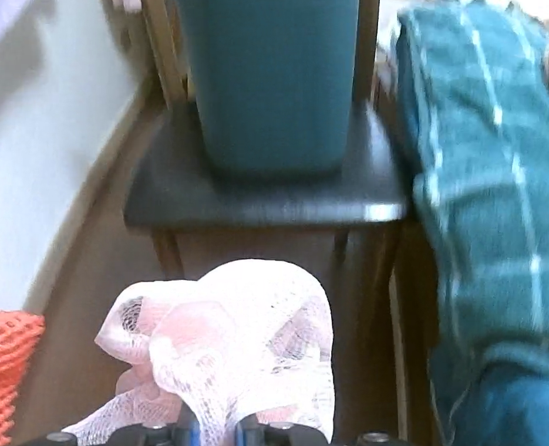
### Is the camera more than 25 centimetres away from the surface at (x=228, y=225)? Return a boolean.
True

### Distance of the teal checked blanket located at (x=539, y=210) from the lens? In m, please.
Approx. 0.388 metres

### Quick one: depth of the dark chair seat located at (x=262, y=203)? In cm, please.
Approx. 56.7 centimetres

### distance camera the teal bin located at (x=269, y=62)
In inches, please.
Approx. 18.3 inches

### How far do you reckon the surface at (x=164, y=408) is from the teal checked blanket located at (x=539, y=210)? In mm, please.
Approx. 414 millimetres

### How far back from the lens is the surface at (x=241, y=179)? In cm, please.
Approx. 59.3 centimetres

